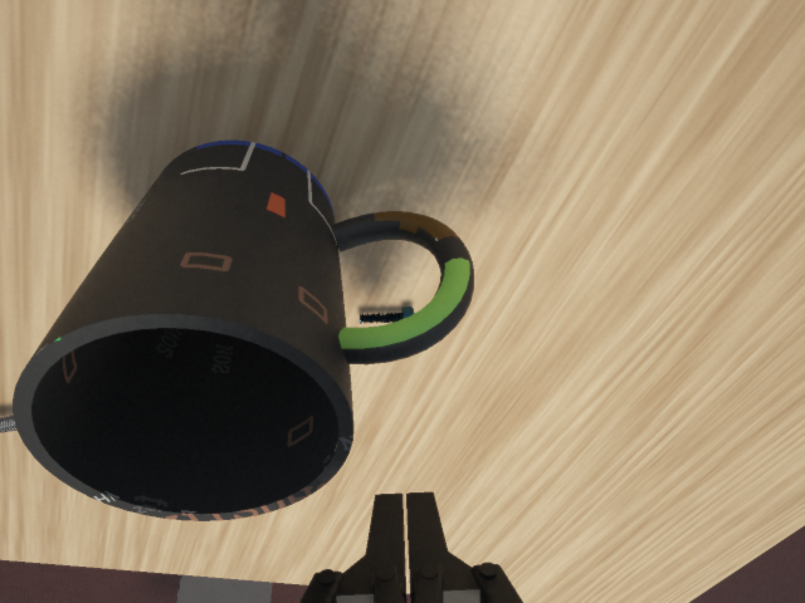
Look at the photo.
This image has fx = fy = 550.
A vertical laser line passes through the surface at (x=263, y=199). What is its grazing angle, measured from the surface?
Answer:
3 degrees
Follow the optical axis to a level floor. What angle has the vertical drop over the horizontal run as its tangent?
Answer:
51 degrees
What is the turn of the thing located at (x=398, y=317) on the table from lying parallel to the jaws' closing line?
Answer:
4 degrees
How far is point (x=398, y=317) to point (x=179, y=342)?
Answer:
9.0 centimeters
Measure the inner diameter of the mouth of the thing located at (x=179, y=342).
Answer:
7.1 centimeters
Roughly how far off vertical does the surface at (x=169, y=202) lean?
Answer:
3 degrees
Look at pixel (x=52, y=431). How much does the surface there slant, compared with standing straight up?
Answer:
2 degrees
